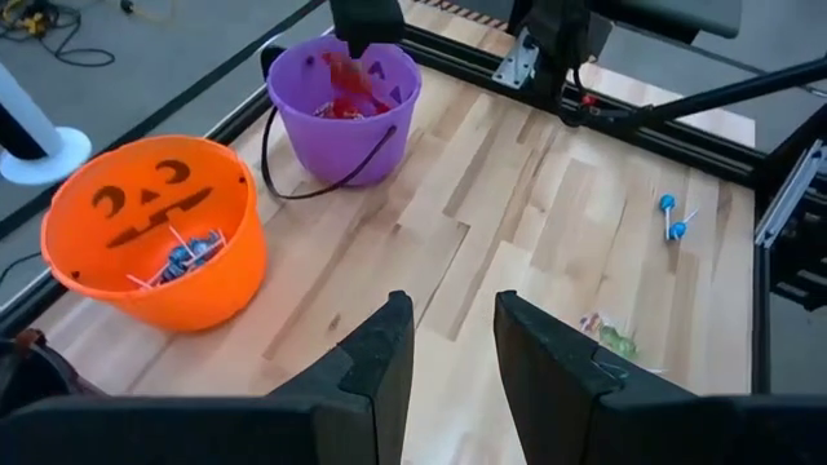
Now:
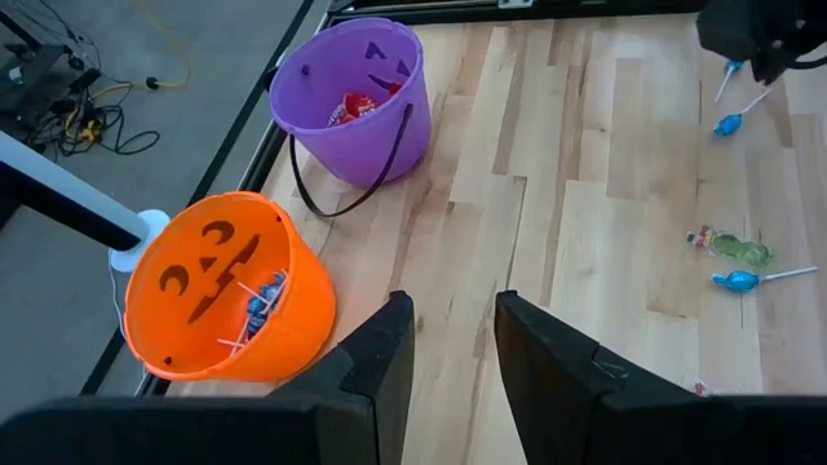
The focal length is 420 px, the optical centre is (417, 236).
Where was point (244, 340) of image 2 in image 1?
[156, 283]
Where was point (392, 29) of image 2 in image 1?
[400, 58]
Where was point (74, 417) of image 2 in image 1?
on the gripper
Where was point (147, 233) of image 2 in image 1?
[60, 150]
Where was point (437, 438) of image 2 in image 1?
hidden
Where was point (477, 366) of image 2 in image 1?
hidden
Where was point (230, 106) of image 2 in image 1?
[203, 62]
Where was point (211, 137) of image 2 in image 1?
[171, 83]
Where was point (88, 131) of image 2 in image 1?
[31, 22]
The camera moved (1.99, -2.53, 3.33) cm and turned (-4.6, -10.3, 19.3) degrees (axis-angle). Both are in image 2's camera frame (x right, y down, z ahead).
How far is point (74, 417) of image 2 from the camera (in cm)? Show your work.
Same point in image 1: it moves with the camera, so can't triangulate
Depth by eye: about 3.5 cm
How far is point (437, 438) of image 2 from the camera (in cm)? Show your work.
Same point in image 1: hidden, so can't triangulate
Depth by eye: about 38.9 cm
